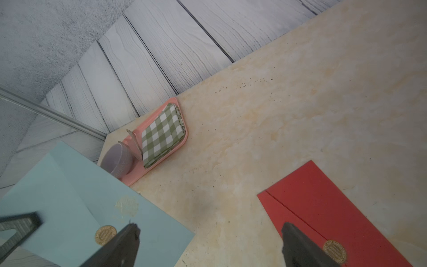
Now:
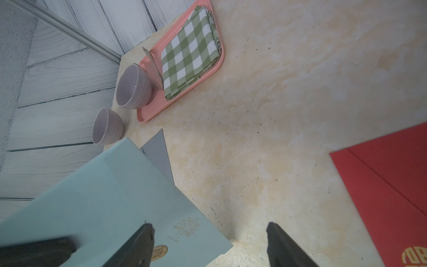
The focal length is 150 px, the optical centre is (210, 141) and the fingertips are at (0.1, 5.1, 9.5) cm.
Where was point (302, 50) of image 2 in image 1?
[233, 131]
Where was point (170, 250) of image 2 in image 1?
out of view
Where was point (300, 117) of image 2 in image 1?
[237, 172]
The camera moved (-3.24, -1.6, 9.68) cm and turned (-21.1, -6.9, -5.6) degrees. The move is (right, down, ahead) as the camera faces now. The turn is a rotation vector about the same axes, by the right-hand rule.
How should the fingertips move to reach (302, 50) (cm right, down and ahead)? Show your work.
Match in image 1: (233, 131)
Lens distortion: small
Corrected for the turn = (233, 131) rotated by (21.1, 6.9, 5.6) degrees = (259, 74)
Parallax in x = 259 - 302 = -43 px
Pixels from centre = 259 - 210 = 49 px
Depth = (focal length · move right - pixels from centre · move ahead) / parallax = (150 · (-3.24) - 49 · 9.68) / (-43) = (-486 - 474.32) / (-43) = -960.32 / (-43) = 22.3 cm
Right of the camera ≈ 13.7 cm
Down from the camera ≈ -12.7 cm
Offset = (right, down, depth) - fingertips = (13.7, -12.7, 22.3) - (0.1, 5.1, 9.5) = (13.6, -17.8, 12.8) cm
Between the fingers? no
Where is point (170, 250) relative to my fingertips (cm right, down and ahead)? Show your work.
Match in image 1: out of view, so can't triangulate
Estimated depth ≈ 15.0 cm
Right of the camera ≈ -4.0 cm
Down from the camera ≈ 10.2 cm
Offset = (right, down, depth) - fingertips = (-4.0, 10.2, 15.0) - (0.1, 5.1, 9.5) = (-4.1, 5.1, 5.5) cm
Between the fingers? no
